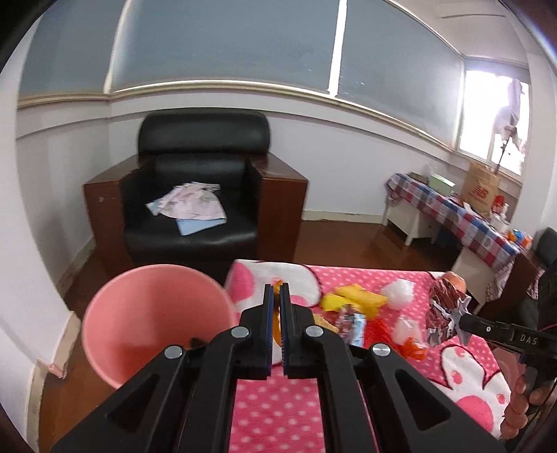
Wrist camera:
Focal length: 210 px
From the camera's viewpoint, the farther of the spot at pixel (422,112) and the white crumpled ball at (397,293) is the spot at pixel (422,112).
Comparing the spot at pixel (337,158) and the pink bin at (157,314), the smaller distance from the camera belongs to the pink bin at (157,314).
Of the pair the yellow scrap at (355,300) and the spot at pixel (387,82), the one farther out is the spot at pixel (387,82).
